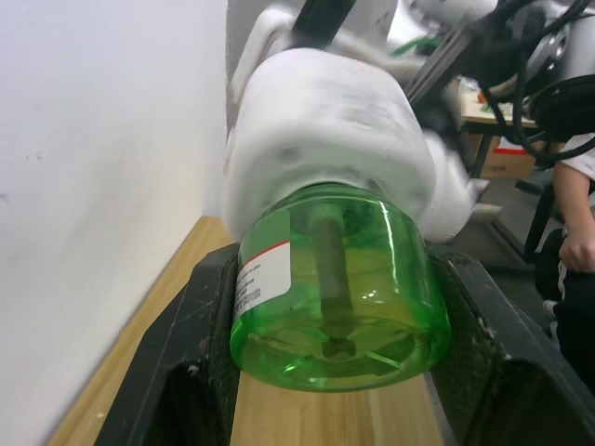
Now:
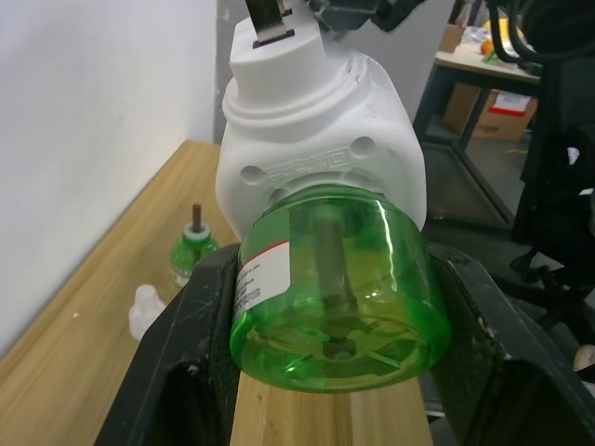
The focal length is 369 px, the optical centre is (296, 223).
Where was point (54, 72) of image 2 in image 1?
[83, 184]
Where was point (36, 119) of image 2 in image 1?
[67, 230]
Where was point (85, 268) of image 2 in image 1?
[110, 362]
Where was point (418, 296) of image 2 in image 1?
on the gripper
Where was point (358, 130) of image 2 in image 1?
moved
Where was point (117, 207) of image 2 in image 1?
[139, 295]
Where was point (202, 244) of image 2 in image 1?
hidden
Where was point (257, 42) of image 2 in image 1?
moved
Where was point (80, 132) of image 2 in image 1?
[105, 232]
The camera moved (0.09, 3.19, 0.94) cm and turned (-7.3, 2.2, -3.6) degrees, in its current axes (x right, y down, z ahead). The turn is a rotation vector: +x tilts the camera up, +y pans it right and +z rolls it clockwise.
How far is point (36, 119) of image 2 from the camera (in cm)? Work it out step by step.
Match in image 1: (67, 230)
Lens distortion: small
With the camera's turn undone = (67, 230) rotated by (7.3, -2.2, 3.6) degrees = (46, 167)
Shift in y = 167 - 119 = 48 px
Pixels from centre = 167 - 223 = -56 px
Depth = (focal length × move down - pixels from centre × move ahead) / shift = (369 × 3.19 - (-56) × 0.94) / 48 = (1177.11 - (-52.64)) / 48 = 1229.75 / 48 = 25.6 cm
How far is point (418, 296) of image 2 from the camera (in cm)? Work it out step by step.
Match in image 1: it moves with the camera, so can't triangulate
Estimated depth ≈ 6.3 cm
